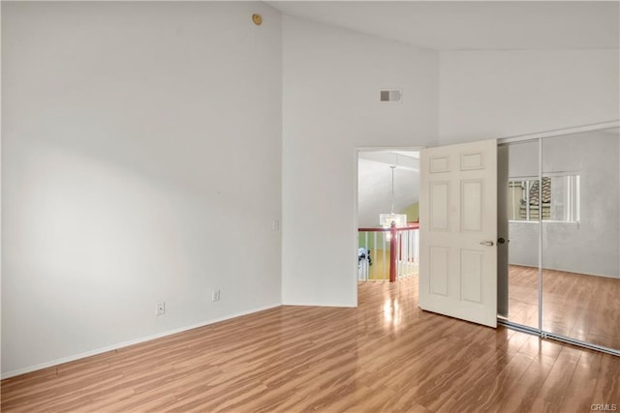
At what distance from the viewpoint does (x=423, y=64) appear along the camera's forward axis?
156 inches

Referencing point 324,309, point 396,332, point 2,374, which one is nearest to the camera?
point 2,374

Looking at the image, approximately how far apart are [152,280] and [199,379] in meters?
1.20

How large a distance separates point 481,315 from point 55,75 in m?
4.77

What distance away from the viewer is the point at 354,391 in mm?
2225

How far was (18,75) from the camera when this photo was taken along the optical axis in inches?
96.3

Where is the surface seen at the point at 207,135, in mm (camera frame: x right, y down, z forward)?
(-1164, -805, 3518)

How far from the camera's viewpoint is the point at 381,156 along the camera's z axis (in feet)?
23.0

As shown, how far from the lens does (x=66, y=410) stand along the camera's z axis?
2061mm

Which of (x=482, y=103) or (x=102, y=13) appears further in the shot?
(x=482, y=103)

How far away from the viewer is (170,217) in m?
3.24

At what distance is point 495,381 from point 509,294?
4.89ft

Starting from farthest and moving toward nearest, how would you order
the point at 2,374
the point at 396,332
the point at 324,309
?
the point at 324,309 > the point at 396,332 > the point at 2,374

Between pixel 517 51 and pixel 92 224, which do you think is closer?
pixel 92 224

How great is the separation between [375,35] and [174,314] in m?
4.16

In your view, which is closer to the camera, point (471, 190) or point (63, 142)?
point (63, 142)

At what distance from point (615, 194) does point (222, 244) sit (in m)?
3.95

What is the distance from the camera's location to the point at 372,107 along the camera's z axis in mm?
4059

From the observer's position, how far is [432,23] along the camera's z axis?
327cm

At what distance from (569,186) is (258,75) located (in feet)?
12.0

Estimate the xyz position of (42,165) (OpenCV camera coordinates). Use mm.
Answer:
(-2205, -335, 2543)

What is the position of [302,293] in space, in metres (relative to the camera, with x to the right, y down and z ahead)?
(-0.10, 1.18, 4.20)

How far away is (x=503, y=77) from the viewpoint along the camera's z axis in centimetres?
348
